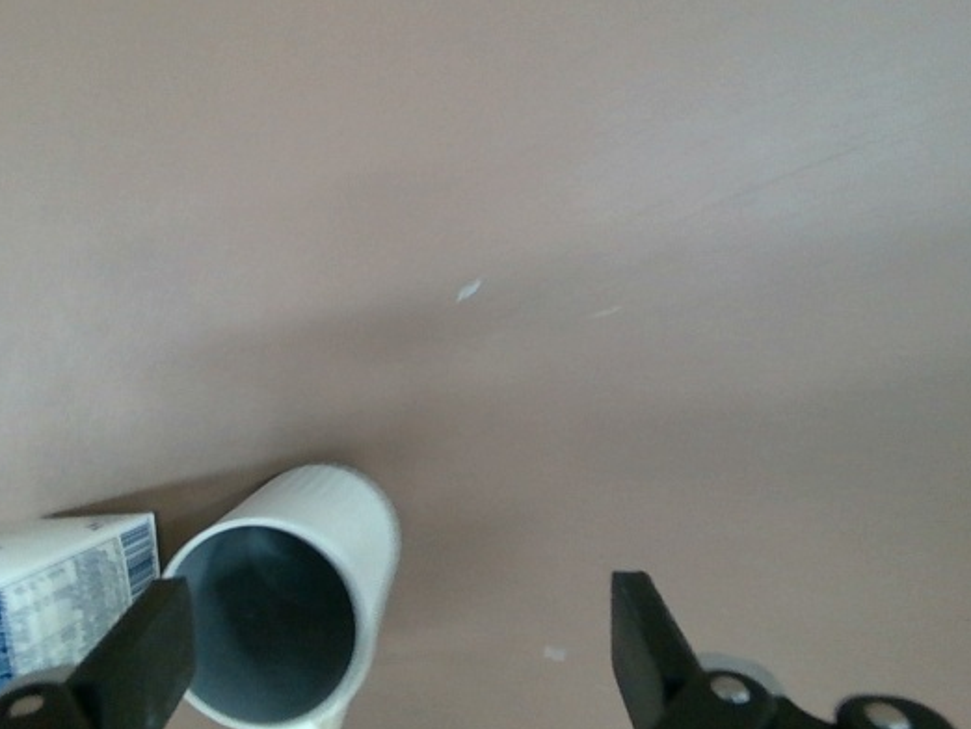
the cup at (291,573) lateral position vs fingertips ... left: 6.3 cm
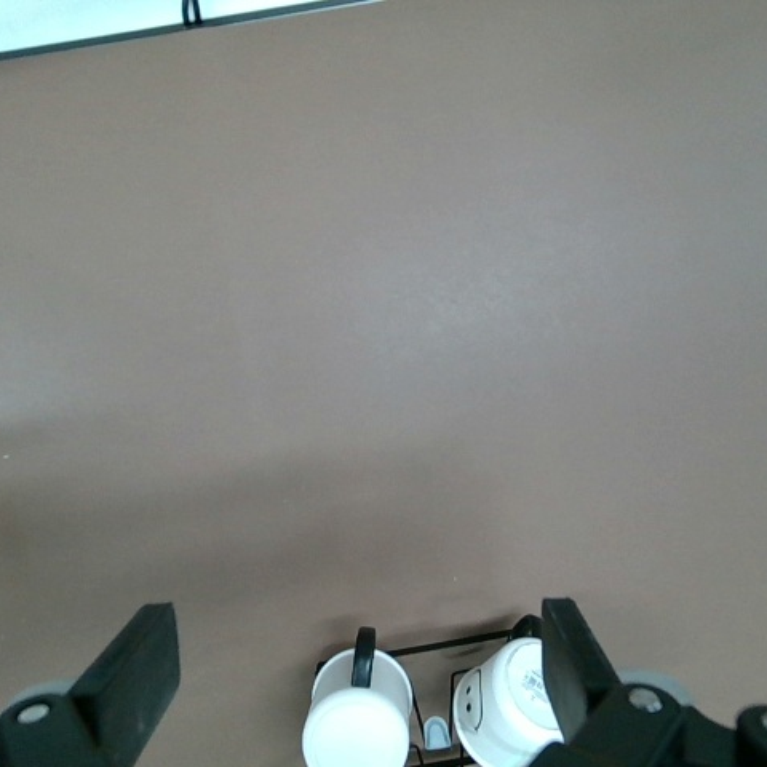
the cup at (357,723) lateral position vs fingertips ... left: 2.2 cm
